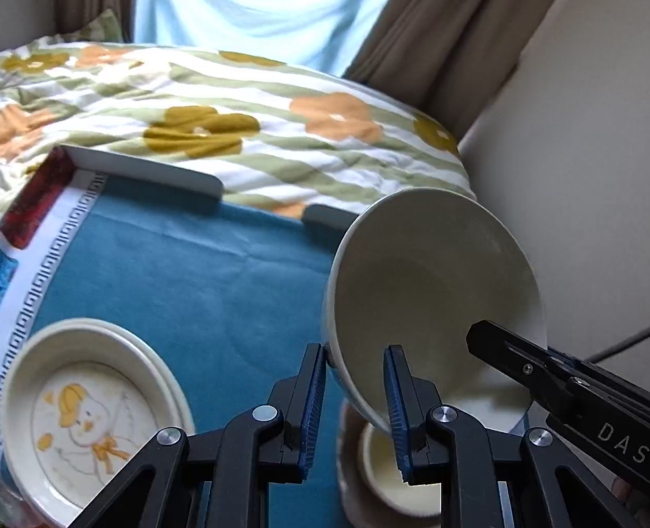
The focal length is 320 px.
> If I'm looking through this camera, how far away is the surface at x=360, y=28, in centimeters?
113.7 cm
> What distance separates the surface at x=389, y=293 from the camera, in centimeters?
15.2 cm
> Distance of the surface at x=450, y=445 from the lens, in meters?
0.063 m
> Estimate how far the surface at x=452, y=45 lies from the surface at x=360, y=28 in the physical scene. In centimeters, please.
41.5 cm
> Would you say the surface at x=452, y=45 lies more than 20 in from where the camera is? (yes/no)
yes
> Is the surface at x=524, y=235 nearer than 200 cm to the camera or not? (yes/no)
yes
